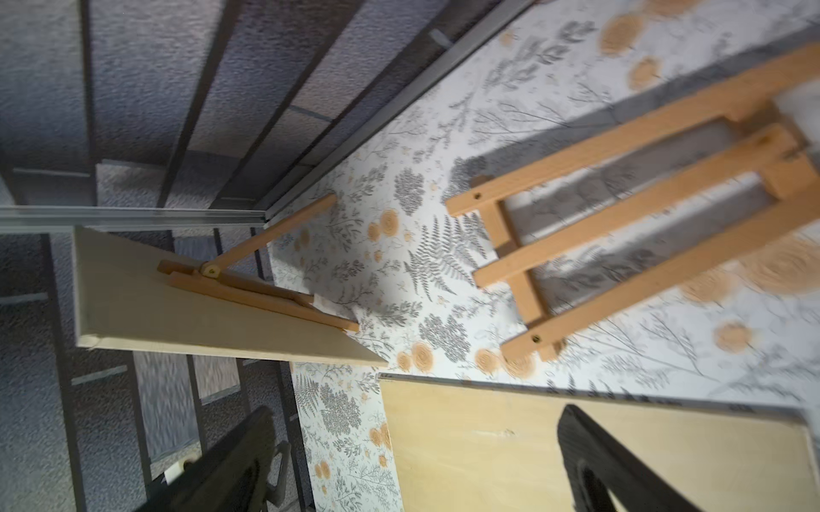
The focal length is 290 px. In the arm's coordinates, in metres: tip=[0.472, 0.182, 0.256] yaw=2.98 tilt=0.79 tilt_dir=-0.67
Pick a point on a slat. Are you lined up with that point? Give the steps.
Slat: pixel (724, 246)
Going straight down, the gripper lands at: (583, 294)
Gap right in the image ≈ 0.088 m
Gap up in the image ≈ 0.048 m
Image right, in the arm's axes = (cos(yaw), sin(yaw)) = (cos(2.98), sin(2.98)) = (-0.987, 0.161)
Image up, in the arm's axes = (-sin(yaw), cos(yaw)) = (-0.161, -0.987)
Move = gap right * image right + gap up * image up = 0.088 * (-0.987, 0.161) + 0.048 * (-0.161, -0.987) = (-0.095, -0.033) m
Target = tip + move = (0.472, 0.182) + (-0.095, -0.033) = (0.377, 0.149) m
Distance to move = sqrt((-0.095)^2 + (-0.033)^2) = 0.101 m
Lined up (within 0.02 m)? 0.101 >= 0.02, so no
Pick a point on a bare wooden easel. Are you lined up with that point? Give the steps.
Bare wooden easel: pixel (736, 100)
Going straight down, the gripper lands at: (583, 294)
Gap right in the image ≈ 0.086 m
Gap up in the image ≈ 0.140 m
Image right, in the arm's axes = (cos(yaw), sin(yaw)) = (cos(2.98), sin(2.98)) = (-0.987, 0.161)
Image up, in the arm's axes = (-sin(yaw), cos(yaw)) = (-0.161, -0.987)
Move = gap right * image right + gap up * image up = 0.086 * (-0.987, 0.161) + 0.140 * (-0.161, -0.987) = (-0.107, -0.124) m
Target = tip + move = (0.472, 0.182) + (-0.107, -0.124) = (0.365, 0.058) m
Distance to move = sqrt((-0.107)^2 + (-0.124)^2) = 0.164 m
Lined up (within 0.02 m)? 0.164 >= 0.02, so no
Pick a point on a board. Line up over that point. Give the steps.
Board: pixel (476, 452)
Going straight down, the gripper lands at: (583, 294)
Gap right in the image ≈ -0.106 m
Gap up in the image ≈ -0.209 m
Image right, in the arm's axes = (cos(yaw), sin(yaw)) = (cos(2.98), sin(2.98)) = (-0.987, 0.161)
Image up, in the arm's axes = (-sin(yaw), cos(yaw)) = (-0.161, -0.987)
Move = gap right * image right + gap up * image up = -0.106 * (-0.987, 0.161) + (-0.209) * (-0.161, -0.987) = (0.138, 0.189) m
Target = tip + move = (0.472, 0.182) + (0.138, 0.189) = (0.610, 0.371) m
Distance to move = sqrt(0.138^2 + 0.189^2) = 0.234 m
Lined up before moving (within 0.02 m)? 0.234 >= 0.02, so no
